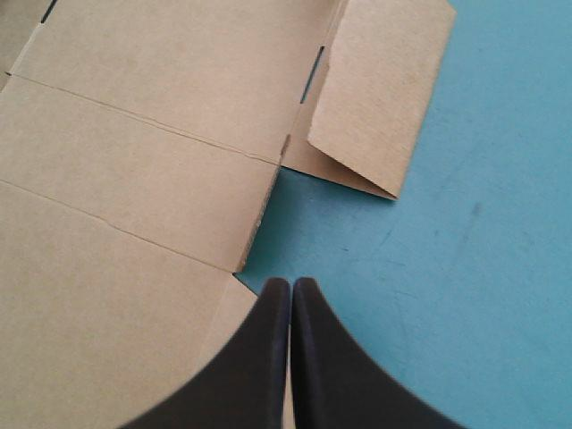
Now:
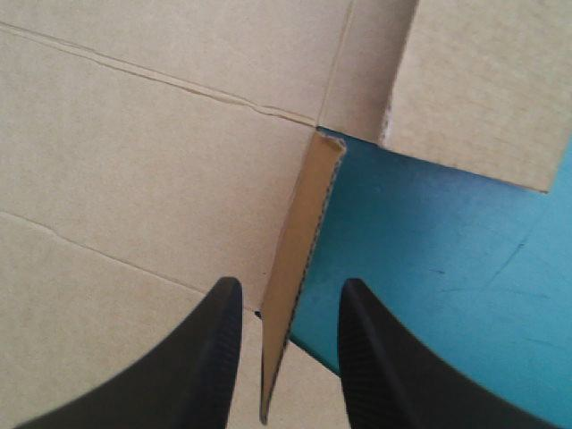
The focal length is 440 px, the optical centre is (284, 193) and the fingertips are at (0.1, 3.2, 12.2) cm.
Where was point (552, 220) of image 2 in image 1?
[404, 220]
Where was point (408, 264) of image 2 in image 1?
[327, 245]
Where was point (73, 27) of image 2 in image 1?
[146, 108]
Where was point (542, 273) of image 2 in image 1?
[401, 250]
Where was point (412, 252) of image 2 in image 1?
[329, 238]
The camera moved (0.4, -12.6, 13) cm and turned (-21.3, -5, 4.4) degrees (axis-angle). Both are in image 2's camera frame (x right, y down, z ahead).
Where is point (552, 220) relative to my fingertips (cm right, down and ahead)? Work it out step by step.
In image 1: (404, 220)
Lens distortion: small
Without the rotation = (404, 220) rotated by (21.3, 5, -4.4) degrees = (450, 38)
Disparity in y = 38 - 220 = -182 px
Pixels from centre = 38 - 193 = -155 px
Depth = (focal length * move down - pixels from centre * move ahead) / disparity = (440 * (-12.6) - (-155) * 13) / (-182) = (-5544 - (-2015)) / (-182) = -3529 / (-182) = 19.4 cm
Right of the camera ~ 11.7 cm
Down from the camera ~ 1.1 cm
From the fingertips = (right, down, depth) - fingertips = (11.7, 1.1, 19.4) - (0.1, 3.2, 12.2) = (11.6, -2.1, 7.2) cm
Between the fingers? no
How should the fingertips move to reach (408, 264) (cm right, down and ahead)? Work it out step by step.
In image 1: (327, 245)
Lens distortion: small
Without the rotation = (327, 245) rotated by (21.3, 5, -4.4) degrees = (366, 73)
Disparity in y = 73 - 264 = -191 px
Pixels from centre = 73 - 193 = -120 px
Depth = (focal length * move down - pixels from centre * move ahead) / disparity = (440 * (-12.6) - (-120) * 13) / (-191) = (-5544 - (-1560)) / (-191) = -3984 / (-191) = 20.9 cm
Right of the camera = (x - centre x) * depth / focal length = (408 - 284) * 20.9 / 440 = 5.9 cm
Down from the camera = (y - centre y) * depth / focal length = (264 - 193) * 20.9 / 440 = 3.4 cm
From the fingertips = (right, down, depth) - fingertips = (5.9, 3.4, 20.9) - (0.1, 3.2, 12.2) = (5.8, 0.2, 8.7) cm
Between the fingers? no
